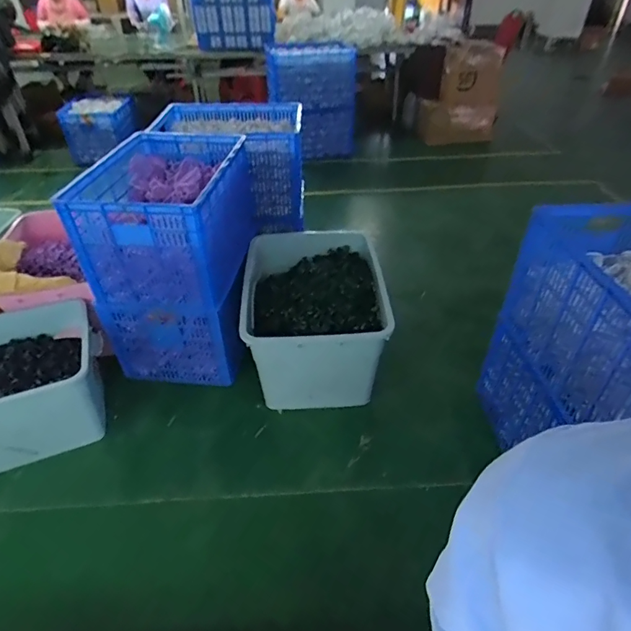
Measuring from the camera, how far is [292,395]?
1621mm

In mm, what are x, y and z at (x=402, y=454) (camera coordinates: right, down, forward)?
(340, 544, 1718)

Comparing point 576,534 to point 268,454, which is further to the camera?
point 268,454

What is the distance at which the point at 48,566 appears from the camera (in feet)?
4.281

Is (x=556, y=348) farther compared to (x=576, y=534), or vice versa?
(x=556, y=348)

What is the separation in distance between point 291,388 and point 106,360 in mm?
764

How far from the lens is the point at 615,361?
1.065 m

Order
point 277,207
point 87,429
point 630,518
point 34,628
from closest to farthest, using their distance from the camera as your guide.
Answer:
point 630,518 → point 34,628 → point 87,429 → point 277,207

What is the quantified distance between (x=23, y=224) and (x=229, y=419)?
1.264 meters

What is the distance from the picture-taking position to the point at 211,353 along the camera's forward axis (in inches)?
65.37

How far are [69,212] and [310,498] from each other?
114.9 cm

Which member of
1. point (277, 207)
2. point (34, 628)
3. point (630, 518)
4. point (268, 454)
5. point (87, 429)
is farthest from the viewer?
point (277, 207)

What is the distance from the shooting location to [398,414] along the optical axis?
1744 millimetres

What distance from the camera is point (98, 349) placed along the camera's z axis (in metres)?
1.537

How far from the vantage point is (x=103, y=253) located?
1387 mm

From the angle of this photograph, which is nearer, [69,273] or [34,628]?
[34,628]

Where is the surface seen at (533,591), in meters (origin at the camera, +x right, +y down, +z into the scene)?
(0.118, 0.150, 0.239)

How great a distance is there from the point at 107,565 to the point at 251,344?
2.608ft

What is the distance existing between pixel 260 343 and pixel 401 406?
0.674 metres

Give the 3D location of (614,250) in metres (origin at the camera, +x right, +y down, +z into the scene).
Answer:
(1.026, -0.222, 1.507)

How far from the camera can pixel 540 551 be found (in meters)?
0.229

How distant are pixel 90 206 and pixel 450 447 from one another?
1508 mm

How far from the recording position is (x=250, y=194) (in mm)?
1892
